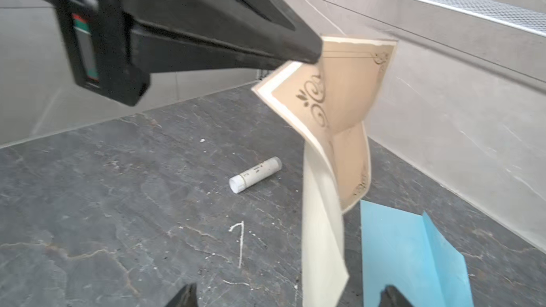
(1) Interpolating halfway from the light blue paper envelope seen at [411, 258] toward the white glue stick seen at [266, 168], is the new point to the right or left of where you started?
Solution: Left.
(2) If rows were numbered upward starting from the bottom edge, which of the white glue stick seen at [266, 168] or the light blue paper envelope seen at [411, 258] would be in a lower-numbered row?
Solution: The light blue paper envelope.
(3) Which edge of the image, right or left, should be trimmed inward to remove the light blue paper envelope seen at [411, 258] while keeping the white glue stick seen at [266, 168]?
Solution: Right.
